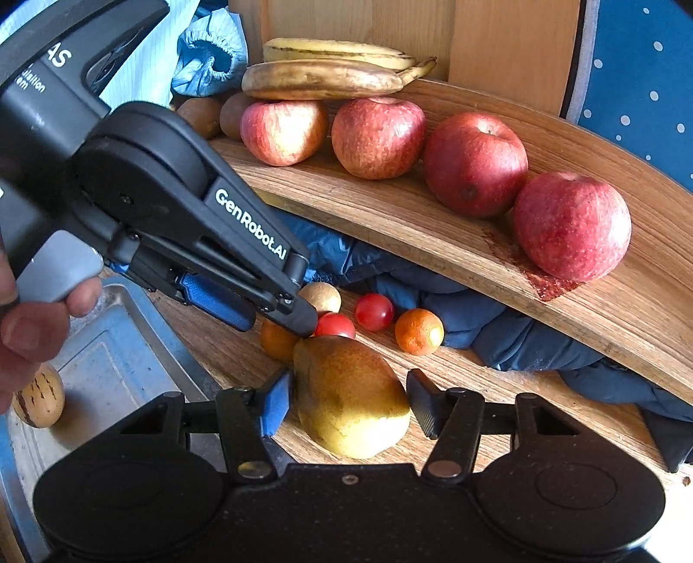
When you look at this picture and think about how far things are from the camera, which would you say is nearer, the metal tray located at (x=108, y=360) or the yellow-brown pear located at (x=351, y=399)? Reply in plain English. In the comparison between the metal tray located at (x=108, y=360) and the yellow-brown pear located at (x=351, y=399), the closer to the camera is the yellow-brown pear.
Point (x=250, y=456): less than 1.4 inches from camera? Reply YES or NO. NO
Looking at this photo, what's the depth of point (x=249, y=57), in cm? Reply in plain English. The range from the camera to point (x=249, y=57) is 27.4 centimetres.
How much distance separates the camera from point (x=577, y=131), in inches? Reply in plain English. Looking through the camera, point (x=577, y=131) is about 6.2 inches away.
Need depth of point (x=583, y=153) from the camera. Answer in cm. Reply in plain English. The camera sees point (x=583, y=153) at a depth of 16.3 centimetres.
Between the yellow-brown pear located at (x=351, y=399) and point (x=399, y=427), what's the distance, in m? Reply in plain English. The vector from the yellow-brown pear located at (x=351, y=399) to point (x=399, y=427) has a length of 0.024 metres.
